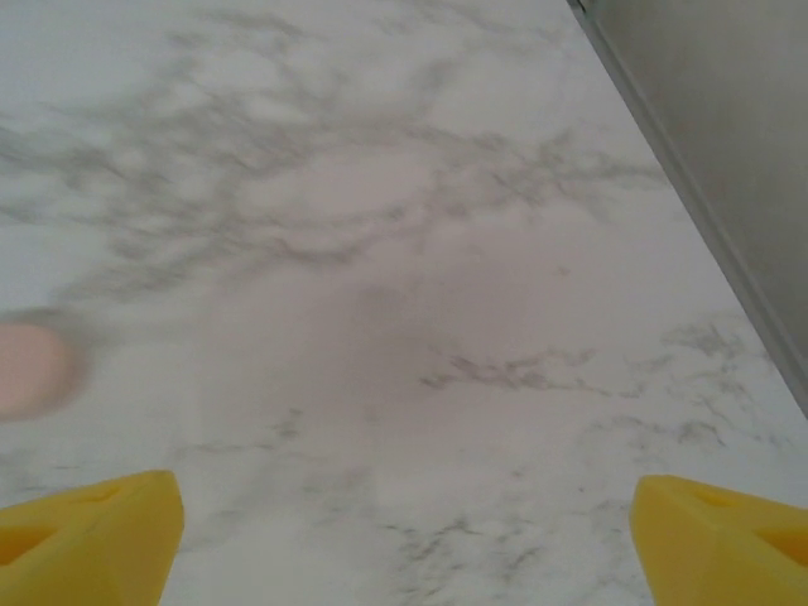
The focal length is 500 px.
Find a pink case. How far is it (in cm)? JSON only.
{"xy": [32, 366], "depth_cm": 20.8}
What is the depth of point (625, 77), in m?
0.43
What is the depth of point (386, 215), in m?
0.30
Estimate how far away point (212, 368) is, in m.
0.24
